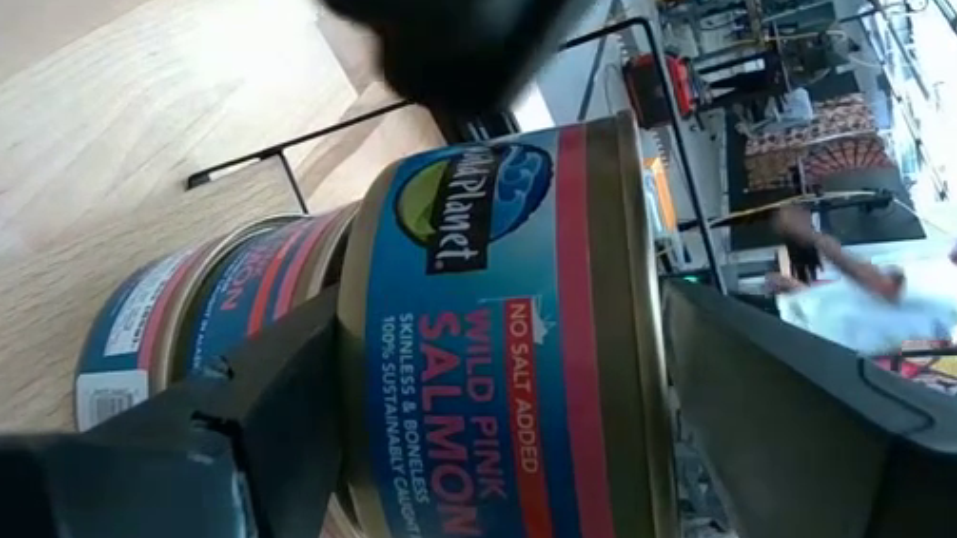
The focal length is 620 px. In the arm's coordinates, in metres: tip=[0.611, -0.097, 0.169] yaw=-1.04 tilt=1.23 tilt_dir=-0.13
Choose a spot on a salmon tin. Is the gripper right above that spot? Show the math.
Salmon tin: at (503, 346)
Going straight down, the gripper lands at: (29, 394)
Offset right in the image: about -0.018 m (as if seen from straight overhead; perspective puts the point's pixel right of the landing spot)
Offset up in the image: about -0.011 m (as if seen from straight overhead; perspective puts the point's pixel above the landing spot)
Image right, in the arm's axes = (cos(yaw), sin(yaw)) = (cos(-1.04), sin(-1.04)) = (0.506, -0.862)
Image up, in the arm's axes = (-sin(yaw), cos(yaw)) = (0.862, 0.506)
Move = offset right * image right + offset up * image up = -0.018 * (0.506, -0.862) + (-0.011) * (0.862, 0.506) = (-0.019, 0.010) m
New position = tip + move = (0.611, -0.097) + (-0.019, 0.010) = (0.592, -0.087) m
Distance to move = sqrt((-0.019)^2 + 0.010^2) = 0.021 m
Lined up (within 0.02 m)? 0.021 >= 0.02, so no
